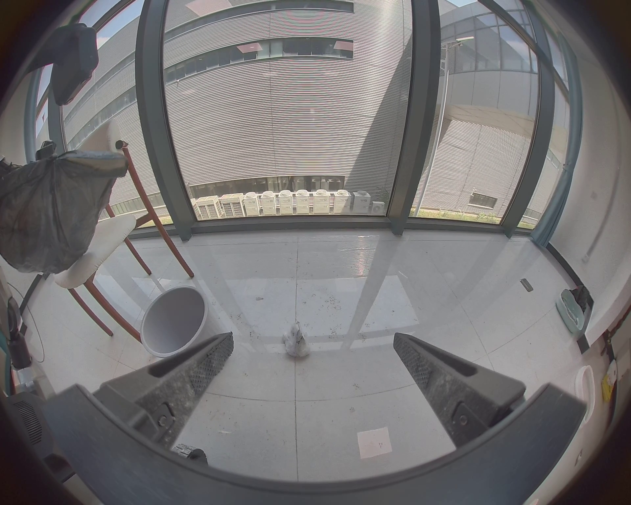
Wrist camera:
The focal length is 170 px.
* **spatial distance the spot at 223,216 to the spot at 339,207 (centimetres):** 81.5
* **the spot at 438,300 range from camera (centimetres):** 68.7
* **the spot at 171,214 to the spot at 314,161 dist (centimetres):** 95.7
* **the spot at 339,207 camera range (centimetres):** 111.7
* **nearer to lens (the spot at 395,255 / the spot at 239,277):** spot at 239,277
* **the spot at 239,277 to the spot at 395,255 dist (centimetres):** 84.7
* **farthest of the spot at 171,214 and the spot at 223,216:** spot at 223,216
